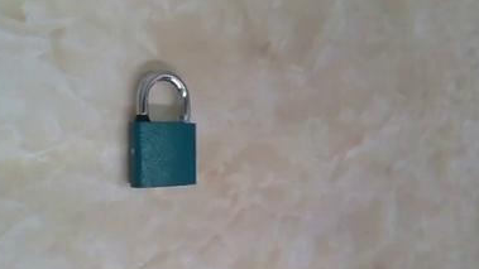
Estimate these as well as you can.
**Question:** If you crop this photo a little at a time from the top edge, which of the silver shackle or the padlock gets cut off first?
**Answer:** the silver shackle

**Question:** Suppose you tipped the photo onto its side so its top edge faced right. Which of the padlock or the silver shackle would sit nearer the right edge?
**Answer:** the silver shackle

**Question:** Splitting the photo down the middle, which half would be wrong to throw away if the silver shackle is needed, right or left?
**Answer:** left

